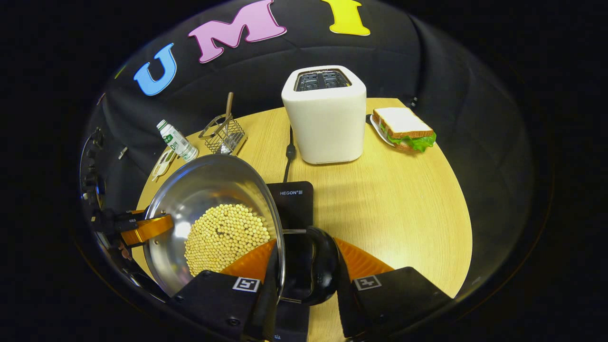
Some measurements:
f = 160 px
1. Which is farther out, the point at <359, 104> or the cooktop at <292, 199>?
cooktop at <292, 199>
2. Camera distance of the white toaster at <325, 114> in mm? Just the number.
189
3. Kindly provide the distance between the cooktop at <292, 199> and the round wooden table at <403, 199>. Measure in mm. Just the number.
186
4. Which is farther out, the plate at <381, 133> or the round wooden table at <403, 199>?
plate
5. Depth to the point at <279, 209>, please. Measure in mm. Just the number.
212
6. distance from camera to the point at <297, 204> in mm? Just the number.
210
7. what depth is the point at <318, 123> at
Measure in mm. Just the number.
206
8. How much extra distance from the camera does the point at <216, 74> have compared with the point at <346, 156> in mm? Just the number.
155
